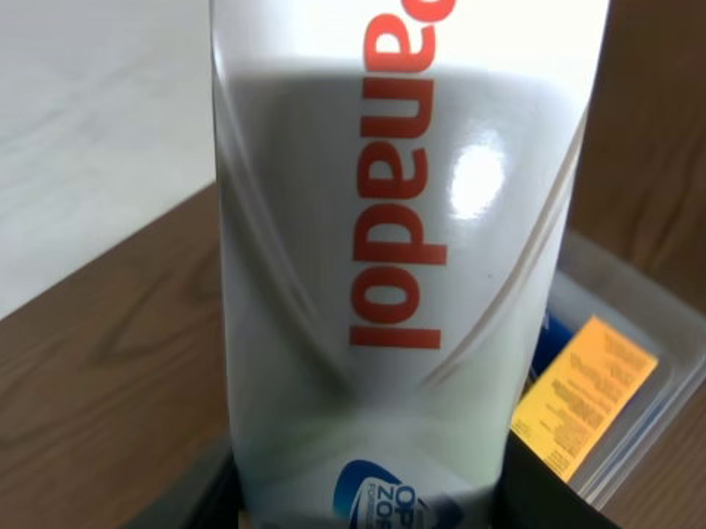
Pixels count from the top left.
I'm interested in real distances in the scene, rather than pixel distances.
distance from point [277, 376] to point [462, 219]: 3.3 cm
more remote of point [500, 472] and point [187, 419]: point [187, 419]
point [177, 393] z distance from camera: 37.3 cm
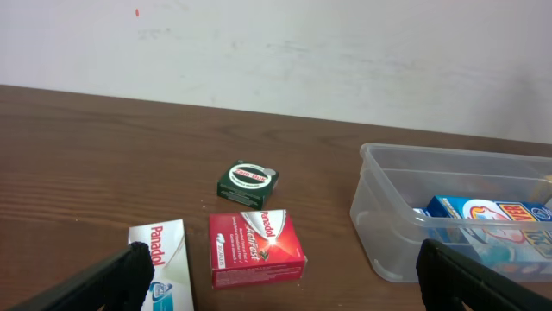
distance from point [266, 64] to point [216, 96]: 12.5 cm
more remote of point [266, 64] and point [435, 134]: point [435, 134]
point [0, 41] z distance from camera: 51.8 cm
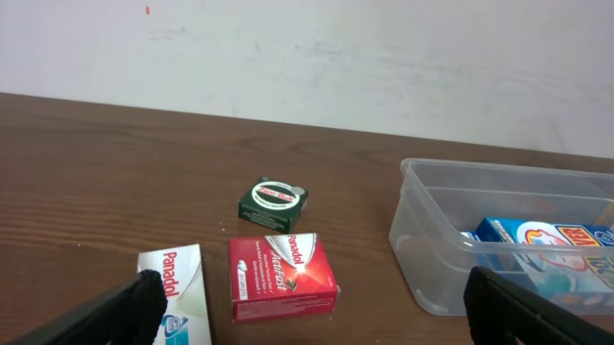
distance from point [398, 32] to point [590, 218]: 38.8 cm
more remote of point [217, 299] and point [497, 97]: point [497, 97]
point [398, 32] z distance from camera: 54.1 cm
